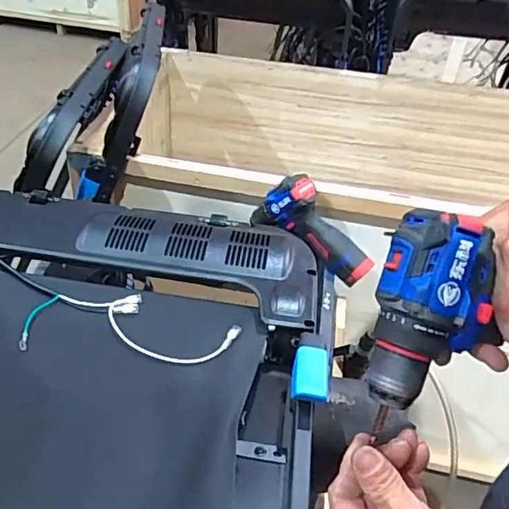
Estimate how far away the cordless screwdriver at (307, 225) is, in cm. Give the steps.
Edge pixels: (266, 194), (374, 264)
Actual size across the line of sight ≈ 21.2 cm
Size in the image = √((374 − 266)² + (264 − 194)²) = 129 px
Focal length ≈ 520 px
Distance from the camera = focal length × actual size / size in the image = 520 × 21.2 / 129 = 85.5 cm
